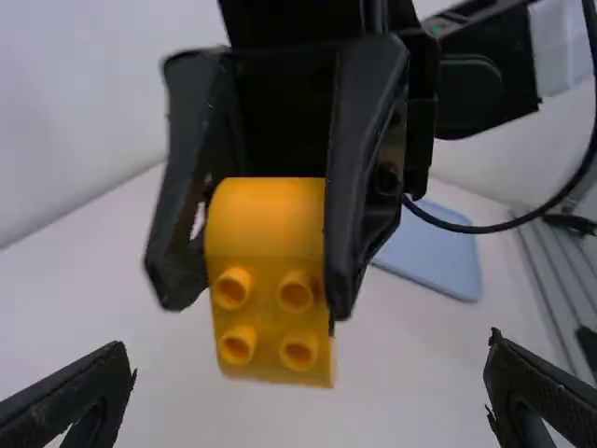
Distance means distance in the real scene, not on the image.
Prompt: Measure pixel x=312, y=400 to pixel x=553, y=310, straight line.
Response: 418 mm

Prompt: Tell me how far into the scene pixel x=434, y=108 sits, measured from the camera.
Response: 126 mm

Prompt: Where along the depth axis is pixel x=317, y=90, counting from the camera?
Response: 120 mm

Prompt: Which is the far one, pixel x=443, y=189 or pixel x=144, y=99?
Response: Pixel x=443, y=189

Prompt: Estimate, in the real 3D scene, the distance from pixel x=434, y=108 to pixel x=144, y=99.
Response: 561 mm

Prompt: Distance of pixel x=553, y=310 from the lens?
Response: 544 mm

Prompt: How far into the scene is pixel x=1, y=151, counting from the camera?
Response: 390 mm

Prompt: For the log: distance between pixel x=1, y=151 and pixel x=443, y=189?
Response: 817 mm

